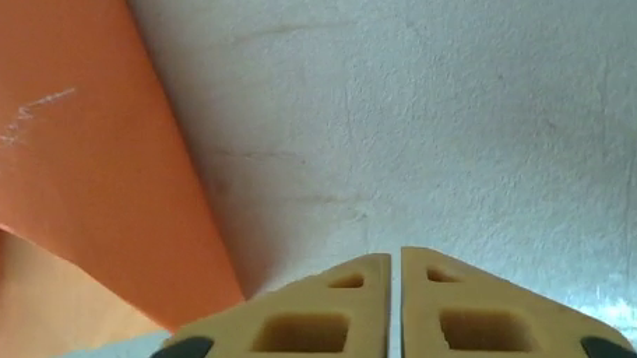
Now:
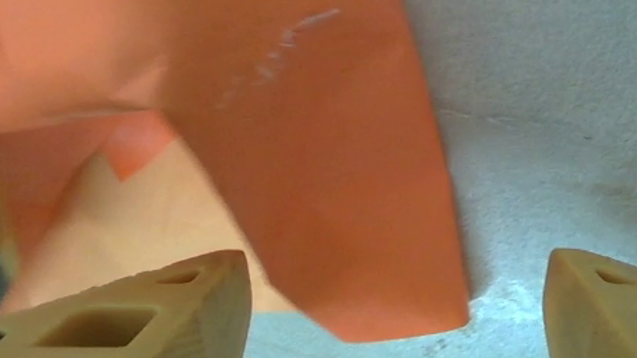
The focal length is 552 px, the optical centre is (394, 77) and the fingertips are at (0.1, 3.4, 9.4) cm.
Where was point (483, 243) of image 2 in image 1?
[262, 252]
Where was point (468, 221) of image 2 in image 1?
[249, 237]
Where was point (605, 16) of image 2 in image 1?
[293, 72]
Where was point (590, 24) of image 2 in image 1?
[286, 79]
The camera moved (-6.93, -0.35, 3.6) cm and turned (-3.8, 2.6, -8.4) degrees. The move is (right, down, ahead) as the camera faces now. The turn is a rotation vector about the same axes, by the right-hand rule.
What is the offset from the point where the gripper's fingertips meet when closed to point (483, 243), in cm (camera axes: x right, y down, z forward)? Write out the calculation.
Match in image 1: (262, 252)
Lens distortion: small
With the camera's turn undone = (262, 252) rotated by (3.8, -2.6, 8.4) degrees = (216, 192)
Parallax in x = 216 - 483 = -267 px
Pixels from centre = 216 - 394 = -178 px
Depth = (focal length · move right - pixels from centre · move ahead) / parallax = (552 · (-6.93) - (-178) · 3.6) / (-267) = (-3825.36 - (-640.8)) / (-267) = -3184.56 / (-267) = 11.9 cm
Right of the camera = (x - centre x) · depth / focal length = (483 - 394) · 11.9 / 552 = 1.9 cm
Down from the camera = (y - centre y) · depth / focal length = (243 - 77) · 11.9 / 552 = 3.6 cm
From the fingertips = (right, down, depth) - fingertips = (1.9, 3.6, 11.9) - (0.1, 3.4, 9.4) = (1.8, 0.2, 2.5) cm
Between the fingers? no
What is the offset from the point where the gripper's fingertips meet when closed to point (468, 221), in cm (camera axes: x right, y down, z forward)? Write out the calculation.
Match in image 1: (249, 237)
Lens distortion: small
With the camera's turn undone = (249, 237) rotated by (3.8, -2.6, 8.4) degrees = (205, 176)
Parallax in x = 205 - 468 = -263 px
Pixels from centre = 205 - 394 = -189 px
Depth = (focal length · move right - pixels from centre · move ahead) / parallax = (552 · (-6.93) - (-189) · 3.6) / (-263) = (-3825.36 - (-680.4)) / (-263) = -3144.96 / (-263) = 12.0 cm
Right of the camera = (x - centre x) · depth / focal length = (468 - 394) · 12.0 / 552 = 1.6 cm
Down from the camera = (y - centre y) · depth / focal length = (221 - 77) · 12.0 / 552 = 3.1 cm
From the fingertips = (right, down, depth) - fingertips = (1.6, 3.1, 12.0) - (0.1, 3.4, 9.4) = (1.5, -0.3, 2.6) cm
Between the fingers? no
